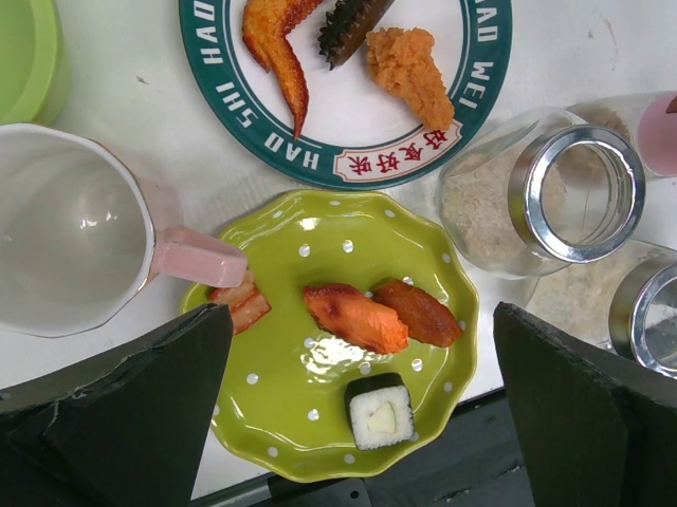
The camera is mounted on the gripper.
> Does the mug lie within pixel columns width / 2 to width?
No.
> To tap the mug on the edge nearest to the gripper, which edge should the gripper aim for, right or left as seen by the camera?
Right.
